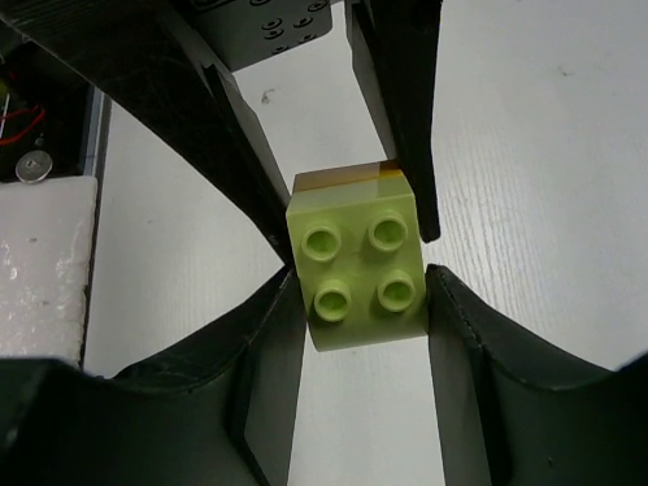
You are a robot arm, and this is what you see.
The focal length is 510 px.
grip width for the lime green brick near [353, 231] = 3.0 centimetres
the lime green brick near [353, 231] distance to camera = 12.5 centimetres
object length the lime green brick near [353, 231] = 4.3 centimetres
